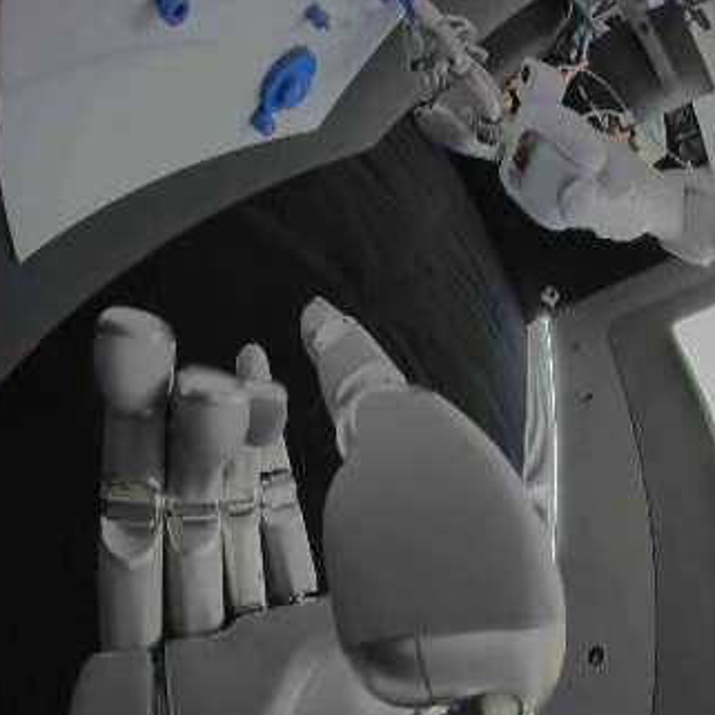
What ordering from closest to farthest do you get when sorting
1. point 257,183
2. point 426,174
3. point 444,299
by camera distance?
point 257,183, point 444,299, point 426,174

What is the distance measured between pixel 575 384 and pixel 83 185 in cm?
230.4

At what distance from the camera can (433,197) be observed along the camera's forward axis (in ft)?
5.510

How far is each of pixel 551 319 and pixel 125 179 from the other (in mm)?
2788

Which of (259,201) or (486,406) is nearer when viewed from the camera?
(259,201)

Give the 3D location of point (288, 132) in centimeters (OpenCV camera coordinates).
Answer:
(-7.6, -22.3, 33.2)

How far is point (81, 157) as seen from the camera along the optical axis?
115 millimetres

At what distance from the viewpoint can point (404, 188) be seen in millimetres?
1455

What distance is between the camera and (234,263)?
2.331 ft

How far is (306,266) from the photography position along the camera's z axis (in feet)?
2.833

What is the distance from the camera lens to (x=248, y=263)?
2.411 ft

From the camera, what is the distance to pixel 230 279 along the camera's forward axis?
2.265 feet

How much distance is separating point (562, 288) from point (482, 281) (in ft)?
3.258

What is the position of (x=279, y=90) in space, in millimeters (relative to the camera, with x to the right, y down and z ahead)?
(-60, -192, 228)

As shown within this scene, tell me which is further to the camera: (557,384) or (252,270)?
(557,384)

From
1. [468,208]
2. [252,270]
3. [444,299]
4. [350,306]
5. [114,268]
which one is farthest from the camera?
[468,208]

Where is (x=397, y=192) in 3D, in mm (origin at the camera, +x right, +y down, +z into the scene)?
(200, -631, 1388)

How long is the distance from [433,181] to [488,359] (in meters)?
0.913

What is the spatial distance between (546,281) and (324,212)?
2154 millimetres

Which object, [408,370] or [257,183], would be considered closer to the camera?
[257,183]

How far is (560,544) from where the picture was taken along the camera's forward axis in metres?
1.219

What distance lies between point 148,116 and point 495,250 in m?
2.573

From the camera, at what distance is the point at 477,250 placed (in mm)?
1977
